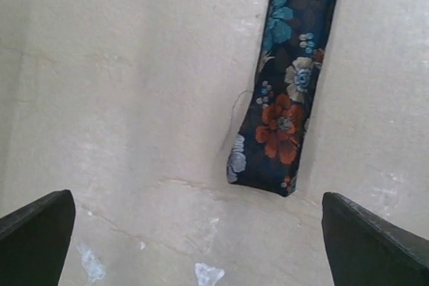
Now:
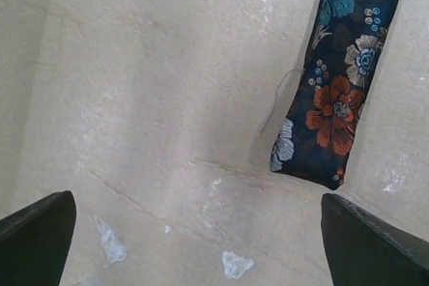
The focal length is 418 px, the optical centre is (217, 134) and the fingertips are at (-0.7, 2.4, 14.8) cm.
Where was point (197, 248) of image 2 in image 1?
[171, 262]
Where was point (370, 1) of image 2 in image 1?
[304, 27]
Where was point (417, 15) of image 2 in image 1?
[350, 36]
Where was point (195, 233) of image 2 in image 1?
[168, 247]
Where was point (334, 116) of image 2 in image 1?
[278, 129]
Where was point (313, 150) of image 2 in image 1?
[263, 161]
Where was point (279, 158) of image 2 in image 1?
[234, 171]
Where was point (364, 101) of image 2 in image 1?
[310, 115]
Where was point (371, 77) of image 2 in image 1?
[313, 93]
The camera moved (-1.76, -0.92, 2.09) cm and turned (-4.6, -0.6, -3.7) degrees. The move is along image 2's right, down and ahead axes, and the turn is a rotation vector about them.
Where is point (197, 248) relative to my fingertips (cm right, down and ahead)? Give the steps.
Same point in image 1: (171, 262)
Lens distortion: small
With the camera's turn undone = (171, 262) rotated by (4.6, 0.6, 3.7) degrees = (169, 223)
Parallax in x = 169 - 197 = -28 px
Pixels from centre = 169 - 217 = -48 px
Depth = (focal length · move right - pixels from centre · move ahead) / parallax = (418 · (-1.76) - (-48) · 2.09) / (-28) = (-735.68 - (-100.32)) / (-28) = -635.36 / (-28) = 22.7 cm
Right of the camera = (x - centre x) · depth / focal length = (197 - 217) · 22.7 / 418 = -1.1 cm
Down from the camera = (y - centre y) · depth / focal length = (248 - 134) · 22.7 / 418 = 6.2 cm
From the fingertips = (right, down, depth) - fingertips = (-1.1, 6.2, 22.7) - (-0.7, 2.4, 14.8) = (-0.4, 3.8, 7.9) cm
Between the fingers? no
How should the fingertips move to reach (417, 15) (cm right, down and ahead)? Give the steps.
Same point in image 1: (350, 36)
Lens distortion: small
With the camera's turn undone = (350, 36) rotated by (4.6, 0.6, 3.7) degrees = (365, 9)
Parallax in x = 365 - 417 = -52 px
Pixels from centre = 365 - 217 = 148 px
Depth = (focal length · move right - pixels from centre · move ahead) / parallax = (418 · (-1.76) - 148 · 2.09) / (-52) = (-735.68 - 309.32) / (-52) = -1045 / (-52) = 20.1 cm
Right of the camera = (x - centre x) · depth / focal length = (417 - 217) · 20.1 / 418 = 9.6 cm
Down from the camera = (y - centre y) · depth / focal length = (15 - 134) · 20.1 / 418 = -5.7 cm
From the fingertips = (right, down, depth) - fingertips = (9.6, -5.7, 20.1) - (-0.7, 2.4, 14.8) = (10.3, -8.1, 5.3) cm
Between the fingers? no
